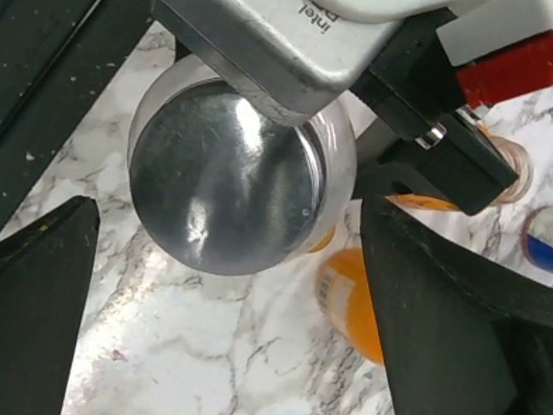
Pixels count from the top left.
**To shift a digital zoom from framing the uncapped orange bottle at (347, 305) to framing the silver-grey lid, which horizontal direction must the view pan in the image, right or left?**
Left.

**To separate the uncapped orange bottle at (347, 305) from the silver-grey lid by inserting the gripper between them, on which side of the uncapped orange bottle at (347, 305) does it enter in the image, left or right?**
Left.

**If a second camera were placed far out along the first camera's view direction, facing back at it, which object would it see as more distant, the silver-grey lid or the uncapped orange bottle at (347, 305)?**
The silver-grey lid.

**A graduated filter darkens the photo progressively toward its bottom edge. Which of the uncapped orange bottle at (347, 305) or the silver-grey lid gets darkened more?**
The uncapped orange bottle.

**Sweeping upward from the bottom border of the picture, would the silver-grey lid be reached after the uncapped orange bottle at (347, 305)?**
Yes.

